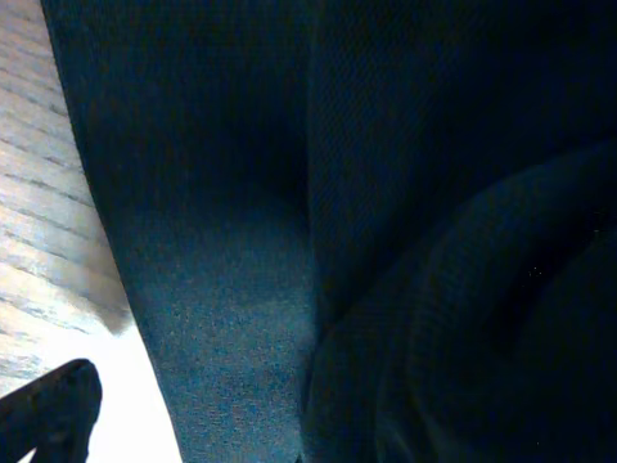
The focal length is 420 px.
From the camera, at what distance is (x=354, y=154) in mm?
92

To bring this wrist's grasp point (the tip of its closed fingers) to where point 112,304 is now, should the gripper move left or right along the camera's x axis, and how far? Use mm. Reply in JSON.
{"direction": "left", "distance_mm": 45}

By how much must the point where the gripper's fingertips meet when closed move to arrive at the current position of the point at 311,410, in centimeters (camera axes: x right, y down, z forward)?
(0.4, 1.5, 1.9)

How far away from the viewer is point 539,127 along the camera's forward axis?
9.5 cm

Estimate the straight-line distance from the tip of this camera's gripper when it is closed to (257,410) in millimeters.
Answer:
28

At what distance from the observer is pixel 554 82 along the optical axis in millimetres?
92

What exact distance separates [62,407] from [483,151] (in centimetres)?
10.4

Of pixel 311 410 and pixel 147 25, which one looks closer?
pixel 147 25

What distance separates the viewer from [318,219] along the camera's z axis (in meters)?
0.097

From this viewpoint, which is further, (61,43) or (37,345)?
(37,345)

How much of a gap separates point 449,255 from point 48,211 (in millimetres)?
92

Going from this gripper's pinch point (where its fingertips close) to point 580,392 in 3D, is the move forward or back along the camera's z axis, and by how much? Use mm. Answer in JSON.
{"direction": "back", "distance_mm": 19}

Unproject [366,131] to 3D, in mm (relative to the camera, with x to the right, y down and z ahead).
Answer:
(12, -21, 90)

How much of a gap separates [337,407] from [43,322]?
7.9 cm

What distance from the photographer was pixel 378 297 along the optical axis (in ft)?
0.338

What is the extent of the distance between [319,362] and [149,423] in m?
0.052

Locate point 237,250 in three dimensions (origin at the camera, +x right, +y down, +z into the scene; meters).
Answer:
(-0.017, 0.004, 0.098)

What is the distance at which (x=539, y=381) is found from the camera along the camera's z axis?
0.082m

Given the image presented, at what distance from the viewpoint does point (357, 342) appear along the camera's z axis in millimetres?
106

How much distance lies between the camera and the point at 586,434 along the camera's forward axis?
0.224ft

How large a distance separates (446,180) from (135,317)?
0.267 ft

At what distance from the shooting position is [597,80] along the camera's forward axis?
0.091 meters

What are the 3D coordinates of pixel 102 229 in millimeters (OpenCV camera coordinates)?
(-48, 0, 95)

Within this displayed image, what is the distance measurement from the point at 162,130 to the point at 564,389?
3.71 inches

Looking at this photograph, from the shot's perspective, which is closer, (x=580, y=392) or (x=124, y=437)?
(x=580, y=392)
